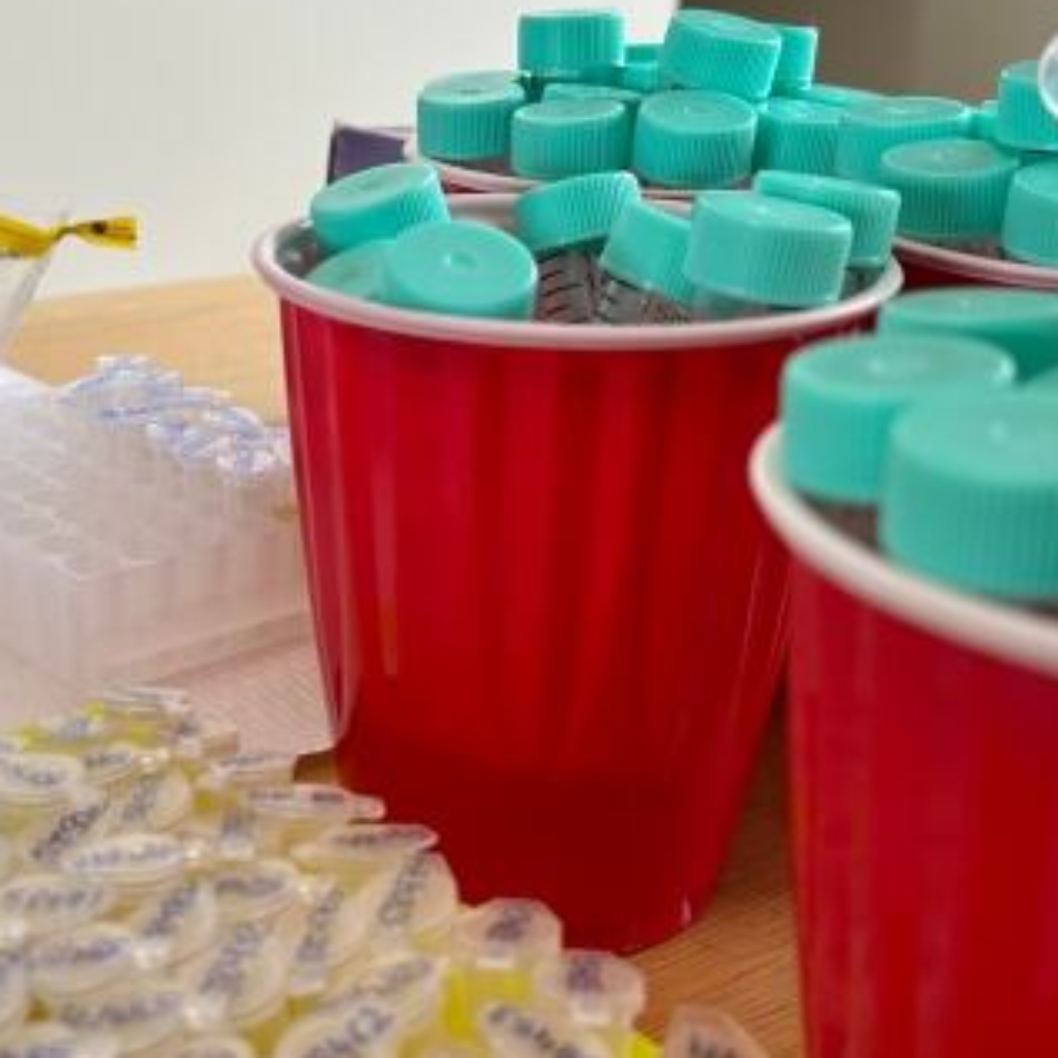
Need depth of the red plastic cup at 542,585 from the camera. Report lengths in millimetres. It's about 310 millimetres away.
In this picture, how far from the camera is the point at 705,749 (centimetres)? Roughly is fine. Maybe 32 centimetres.
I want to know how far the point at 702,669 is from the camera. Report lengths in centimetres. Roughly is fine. Approximately 32 centimetres.
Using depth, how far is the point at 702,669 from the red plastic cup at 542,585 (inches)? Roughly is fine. Approximately 1 inch.
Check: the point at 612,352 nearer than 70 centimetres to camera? Yes.
